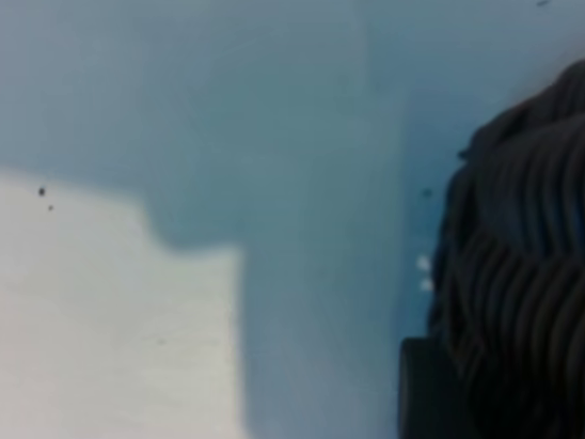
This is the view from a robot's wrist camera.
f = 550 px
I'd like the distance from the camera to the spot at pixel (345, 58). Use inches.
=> 5.2
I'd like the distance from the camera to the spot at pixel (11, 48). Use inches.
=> 5.0
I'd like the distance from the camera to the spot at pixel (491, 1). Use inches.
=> 5.2
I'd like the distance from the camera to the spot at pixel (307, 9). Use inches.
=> 5.1
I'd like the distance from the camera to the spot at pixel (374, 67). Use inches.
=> 5.2
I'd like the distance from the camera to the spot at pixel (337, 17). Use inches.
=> 5.1
